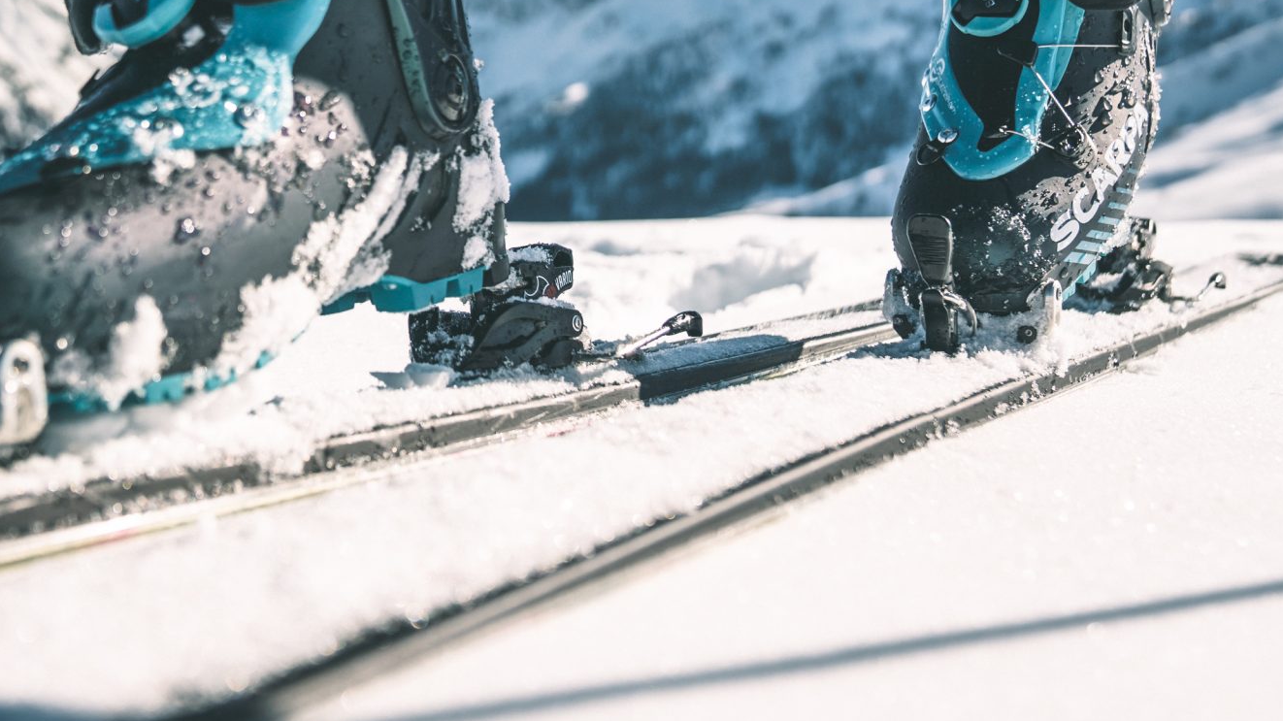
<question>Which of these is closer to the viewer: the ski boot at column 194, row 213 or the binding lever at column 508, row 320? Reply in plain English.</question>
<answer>The ski boot is closest.</answer>
